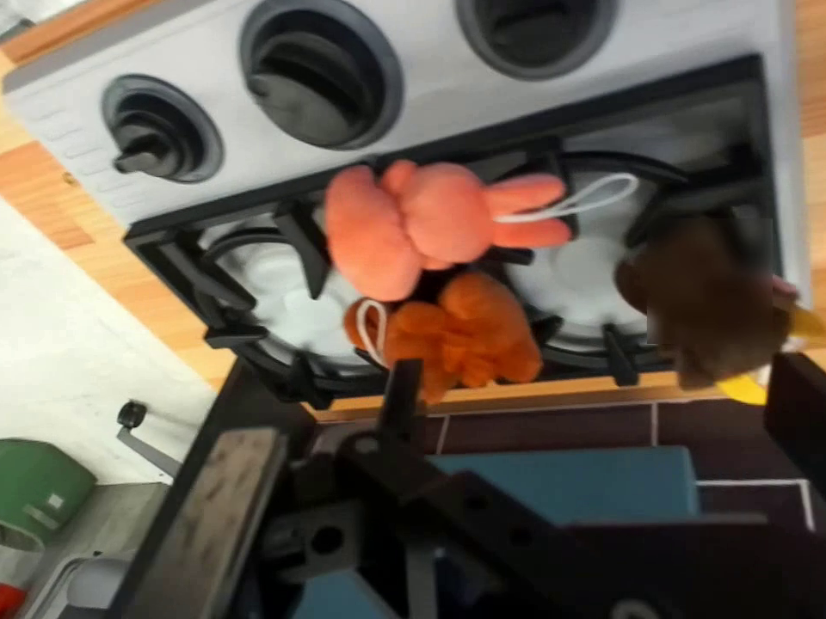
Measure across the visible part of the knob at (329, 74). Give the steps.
Actual span ≈ 5.2 cm
Opposite edges: (243, 74), (401, 74)
Apparent span = 401 - 243 = 158 px
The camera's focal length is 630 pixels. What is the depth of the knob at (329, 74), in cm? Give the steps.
Depth = focal length · actual span / apparent span = 630 · 5.2 / 158 = 20.7 cm
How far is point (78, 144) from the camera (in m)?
0.266
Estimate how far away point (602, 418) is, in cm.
36.1
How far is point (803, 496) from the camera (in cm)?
29.3
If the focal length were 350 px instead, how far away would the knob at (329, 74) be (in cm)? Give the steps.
Depth = focal length · actual span / apparent span = 350 · 5.2 / 158 = 11.5 cm
